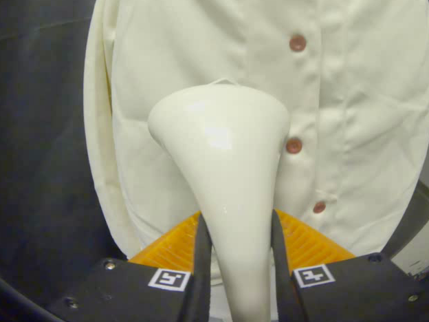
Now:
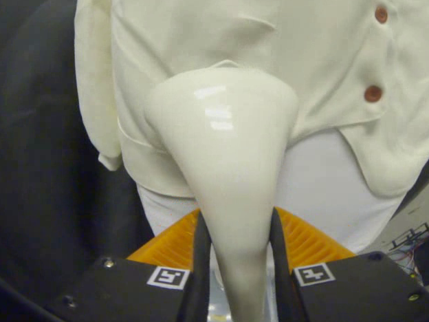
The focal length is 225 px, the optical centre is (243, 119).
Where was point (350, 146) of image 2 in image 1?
hidden
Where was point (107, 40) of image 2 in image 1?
[126, 214]
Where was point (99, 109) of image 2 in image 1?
[129, 247]
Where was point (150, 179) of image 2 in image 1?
hidden
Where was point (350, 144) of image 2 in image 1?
hidden
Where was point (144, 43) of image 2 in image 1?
[153, 228]
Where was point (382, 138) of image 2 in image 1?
hidden
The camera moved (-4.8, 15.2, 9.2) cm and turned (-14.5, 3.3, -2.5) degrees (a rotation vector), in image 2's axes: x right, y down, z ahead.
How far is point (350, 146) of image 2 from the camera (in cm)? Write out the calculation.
In image 1: hidden, so can't triangulate
Estimated depth ≈ 20.1 cm
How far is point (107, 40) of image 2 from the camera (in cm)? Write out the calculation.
In image 1: (126, 214)
Lens distortion: too large to triangulate
Estimated depth ≈ 16.5 cm
